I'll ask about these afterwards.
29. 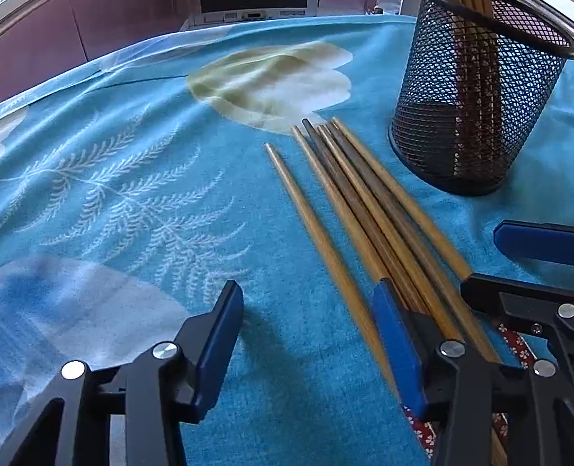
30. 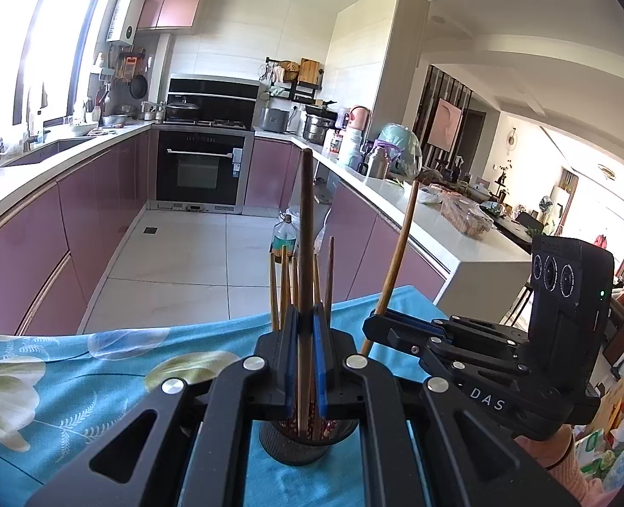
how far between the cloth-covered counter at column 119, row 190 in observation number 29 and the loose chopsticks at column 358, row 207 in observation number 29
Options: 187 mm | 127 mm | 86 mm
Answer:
127 mm
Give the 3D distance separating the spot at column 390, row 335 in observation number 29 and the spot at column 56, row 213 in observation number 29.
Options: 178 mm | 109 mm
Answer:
178 mm
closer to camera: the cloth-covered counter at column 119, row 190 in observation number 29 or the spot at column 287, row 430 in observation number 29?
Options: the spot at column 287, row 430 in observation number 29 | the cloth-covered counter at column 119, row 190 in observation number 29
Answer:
the spot at column 287, row 430 in observation number 29
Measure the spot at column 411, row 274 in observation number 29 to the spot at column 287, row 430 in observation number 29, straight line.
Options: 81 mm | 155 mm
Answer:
81 mm
